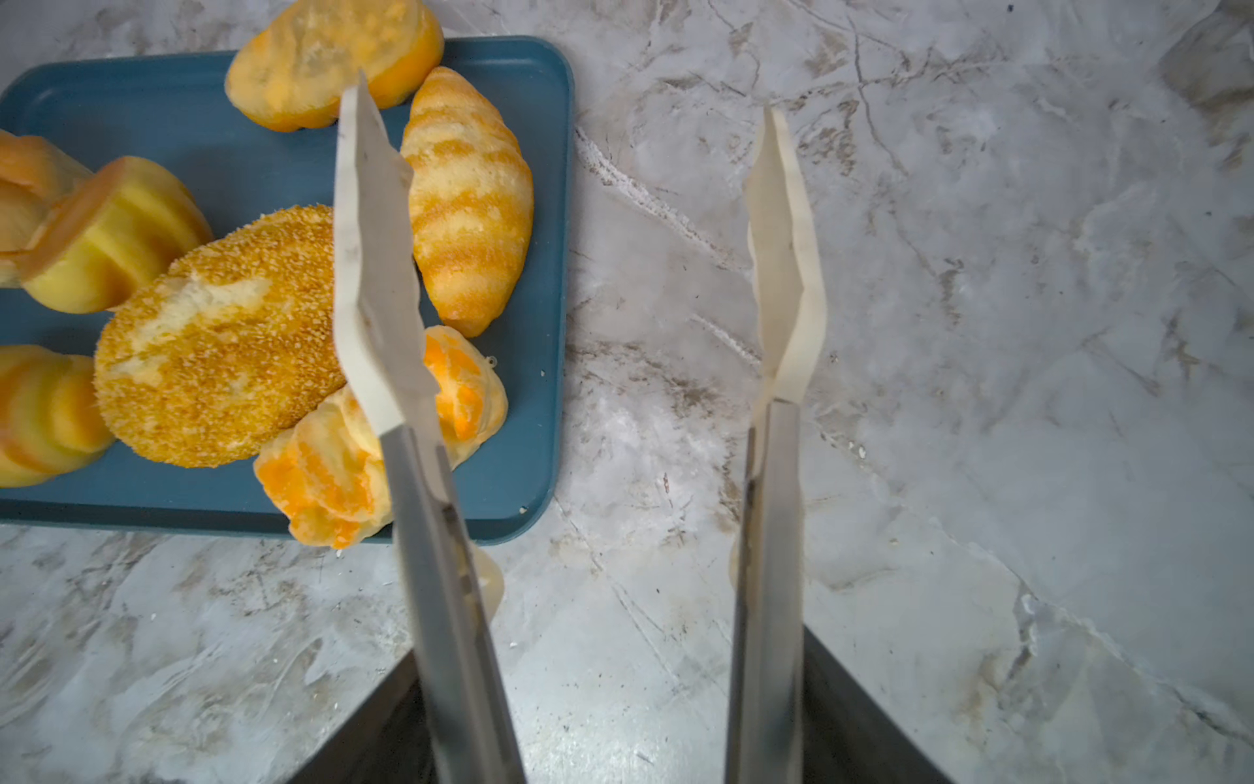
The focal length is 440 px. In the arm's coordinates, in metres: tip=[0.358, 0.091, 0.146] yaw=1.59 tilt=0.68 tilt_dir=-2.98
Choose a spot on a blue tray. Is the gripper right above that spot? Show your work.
Blue tray: at (150, 107)
Spot straight below the gripper: (640, 549)
Offset right in the image ≈ -0.313 m
Offset up in the image ≈ 0.256 m
Image right, in the arm's axes = (cos(yaw), sin(yaw)) = (cos(1.59), sin(1.59)) = (-0.019, 1.000)
Image up, in the arm's axes = (-sin(yaw), cos(yaw)) = (-1.000, -0.019)
Move = offset right × image right + offset up × image up = -0.313 × (-0.019, 1.000) + 0.256 × (-1.000, -0.019) = (-0.250, -0.318) m
New position = tip + move = (0.358, 0.091) + (-0.250, -0.318) = (0.108, -0.227) m
Length of the move = √((-0.250)² + (-0.318)²) = 0.405 m
Lined up (within 0.02 m)? 0.405 ≥ 0.02, so no
